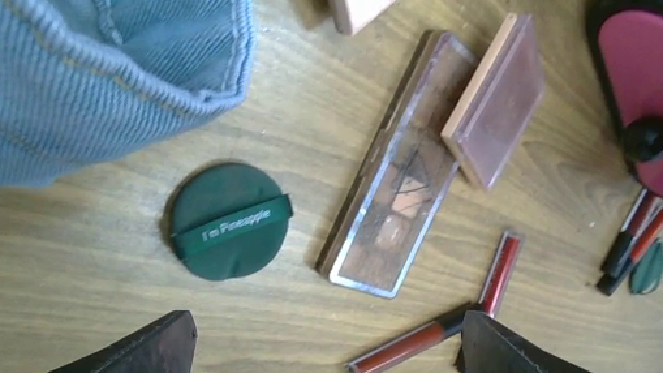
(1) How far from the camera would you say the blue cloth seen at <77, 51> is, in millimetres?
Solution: 73 mm
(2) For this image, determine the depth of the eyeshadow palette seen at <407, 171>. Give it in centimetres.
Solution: 25.1 cm
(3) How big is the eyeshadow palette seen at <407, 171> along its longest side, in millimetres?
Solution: 127 mm
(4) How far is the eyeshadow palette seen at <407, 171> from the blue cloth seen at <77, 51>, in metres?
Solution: 0.191 m
